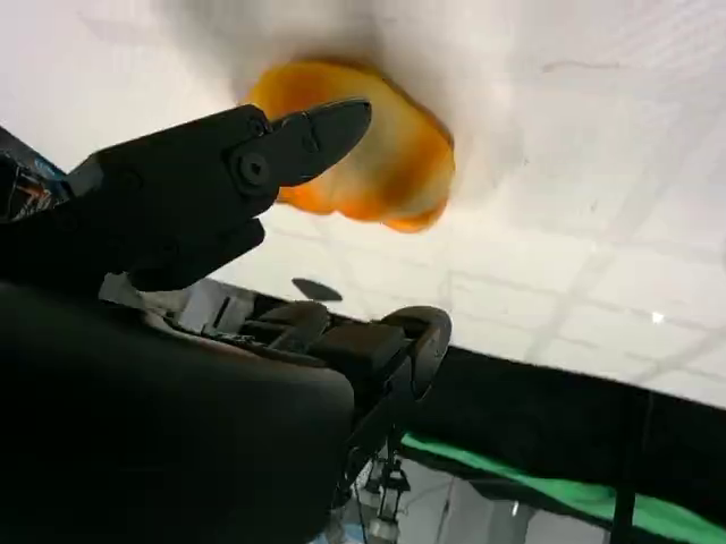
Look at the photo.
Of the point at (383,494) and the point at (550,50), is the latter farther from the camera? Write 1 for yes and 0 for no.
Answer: 0
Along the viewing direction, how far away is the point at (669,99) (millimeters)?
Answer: 146
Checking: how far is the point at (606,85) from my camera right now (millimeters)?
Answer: 150
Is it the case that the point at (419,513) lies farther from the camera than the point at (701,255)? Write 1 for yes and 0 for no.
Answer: 1
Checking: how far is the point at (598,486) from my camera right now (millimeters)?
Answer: 662
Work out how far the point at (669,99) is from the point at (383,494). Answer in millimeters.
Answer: 1156
